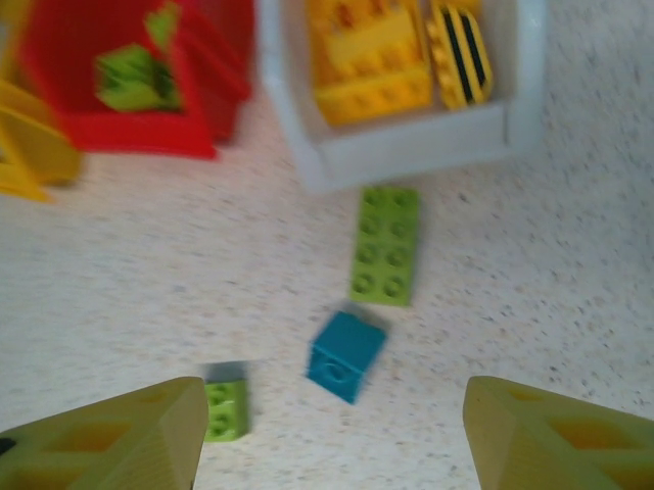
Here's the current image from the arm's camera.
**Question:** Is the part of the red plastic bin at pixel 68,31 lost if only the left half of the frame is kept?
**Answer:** no

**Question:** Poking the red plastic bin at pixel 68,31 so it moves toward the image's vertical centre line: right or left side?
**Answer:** left

